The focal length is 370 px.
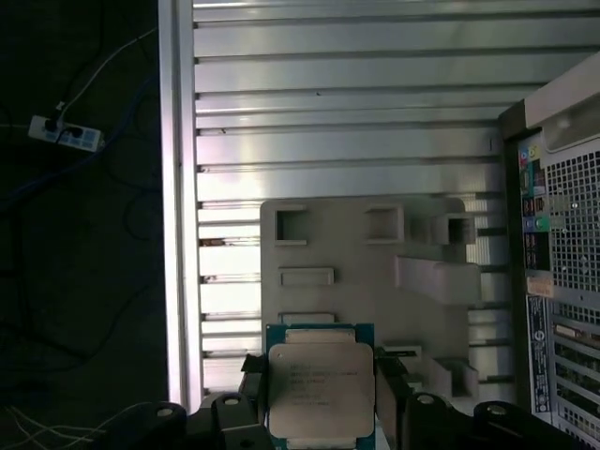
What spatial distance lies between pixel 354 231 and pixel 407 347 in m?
0.127

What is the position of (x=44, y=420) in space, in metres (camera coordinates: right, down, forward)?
(-0.841, 0.628, 1.207)

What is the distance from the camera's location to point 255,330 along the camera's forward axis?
1.294ft

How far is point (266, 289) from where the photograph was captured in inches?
15.28

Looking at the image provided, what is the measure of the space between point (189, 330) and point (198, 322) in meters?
0.013

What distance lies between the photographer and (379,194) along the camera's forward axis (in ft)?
1.307

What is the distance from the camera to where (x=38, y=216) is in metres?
1.199

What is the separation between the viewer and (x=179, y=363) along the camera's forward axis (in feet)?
1.278

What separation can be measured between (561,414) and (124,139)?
1.294m

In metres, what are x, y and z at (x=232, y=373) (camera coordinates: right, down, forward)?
(-0.072, 0.153, 0.392)

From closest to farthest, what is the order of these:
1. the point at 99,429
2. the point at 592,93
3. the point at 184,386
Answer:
the point at 592,93 < the point at 184,386 < the point at 99,429

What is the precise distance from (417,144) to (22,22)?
1484 mm

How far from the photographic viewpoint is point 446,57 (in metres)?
0.403

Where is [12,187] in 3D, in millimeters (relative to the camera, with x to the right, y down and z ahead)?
(-942, -136, 1201)

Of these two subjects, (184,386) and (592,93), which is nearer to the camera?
(592,93)

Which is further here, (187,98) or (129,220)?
(129,220)

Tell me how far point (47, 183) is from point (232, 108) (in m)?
1.105

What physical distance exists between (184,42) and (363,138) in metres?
0.222

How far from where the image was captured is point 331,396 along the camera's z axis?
143mm

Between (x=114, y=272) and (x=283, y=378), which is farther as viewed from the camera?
(x=114, y=272)

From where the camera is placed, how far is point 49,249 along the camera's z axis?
47.20 inches

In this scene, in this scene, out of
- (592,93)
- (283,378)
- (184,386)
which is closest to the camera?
(283,378)

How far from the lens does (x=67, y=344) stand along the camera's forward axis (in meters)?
1.202
